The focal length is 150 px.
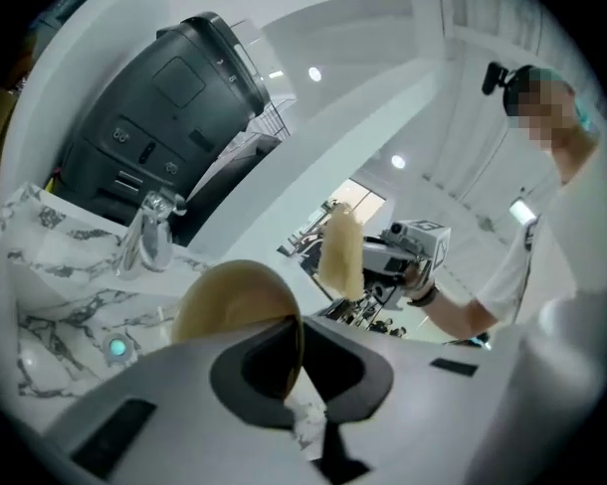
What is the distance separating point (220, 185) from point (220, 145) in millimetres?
313

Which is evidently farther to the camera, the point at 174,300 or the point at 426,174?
the point at 426,174

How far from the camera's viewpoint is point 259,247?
0.538 m

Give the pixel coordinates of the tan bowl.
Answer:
(235, 302)

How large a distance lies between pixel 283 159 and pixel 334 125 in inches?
9.29

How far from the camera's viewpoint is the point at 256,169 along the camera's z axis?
0.558 meters

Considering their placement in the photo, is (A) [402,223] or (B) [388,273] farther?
(A) [402,223]

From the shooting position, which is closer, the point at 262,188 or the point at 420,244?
the point at 420,244

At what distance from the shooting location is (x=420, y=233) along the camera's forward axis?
0.192 m

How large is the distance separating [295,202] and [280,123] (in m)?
5.559

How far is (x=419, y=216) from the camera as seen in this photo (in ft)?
7.718

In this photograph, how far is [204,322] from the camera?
119 millimetres

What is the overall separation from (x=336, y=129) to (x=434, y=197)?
2145mm

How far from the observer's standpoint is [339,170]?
21.29 inches

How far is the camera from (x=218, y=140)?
493 millimetres

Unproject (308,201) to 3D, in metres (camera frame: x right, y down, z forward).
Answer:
(0.021, -0.155, 0.549)

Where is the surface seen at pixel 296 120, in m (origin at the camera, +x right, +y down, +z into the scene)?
(-0.222, -4.163, 4.293)

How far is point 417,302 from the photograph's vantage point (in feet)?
0.753

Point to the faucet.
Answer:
(152, 237)
